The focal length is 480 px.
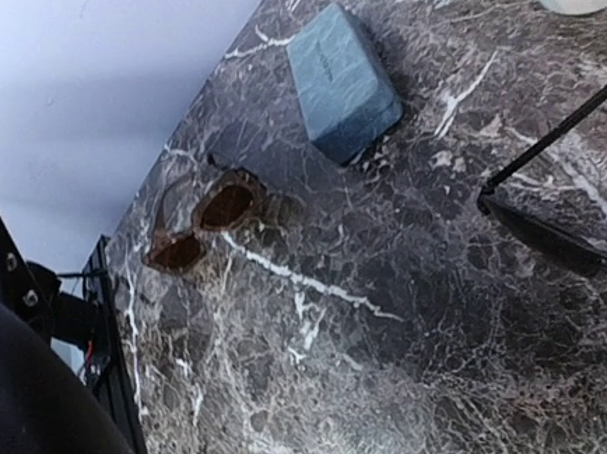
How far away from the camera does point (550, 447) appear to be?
0.163 m

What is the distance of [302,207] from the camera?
1.188ft

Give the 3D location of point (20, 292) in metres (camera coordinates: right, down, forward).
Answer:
(-0.113, 0.025, 0.168)

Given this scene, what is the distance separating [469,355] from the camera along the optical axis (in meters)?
0.211

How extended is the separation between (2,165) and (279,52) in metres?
0.464

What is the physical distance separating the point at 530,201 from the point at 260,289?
8.14 inches

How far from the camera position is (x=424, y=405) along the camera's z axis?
0.216m

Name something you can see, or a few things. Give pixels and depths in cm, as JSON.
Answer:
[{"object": "grey-blue case", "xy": [343, 78], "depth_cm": 33.0}, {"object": "marble table", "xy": [397, 384], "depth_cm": 23.3}]

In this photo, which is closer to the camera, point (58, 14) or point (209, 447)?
point (209, 447)

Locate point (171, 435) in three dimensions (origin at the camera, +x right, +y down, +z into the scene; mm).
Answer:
(-108, 171, 359)

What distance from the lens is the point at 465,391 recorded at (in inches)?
8.03

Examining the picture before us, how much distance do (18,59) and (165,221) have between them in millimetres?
350

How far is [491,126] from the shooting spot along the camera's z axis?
259mm

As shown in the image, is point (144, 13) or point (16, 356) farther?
point (144, 13)

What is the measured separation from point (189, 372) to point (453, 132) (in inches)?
10.90

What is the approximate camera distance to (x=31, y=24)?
57.6 centimetres

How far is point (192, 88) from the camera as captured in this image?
717mm

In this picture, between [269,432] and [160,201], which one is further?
[160,201]
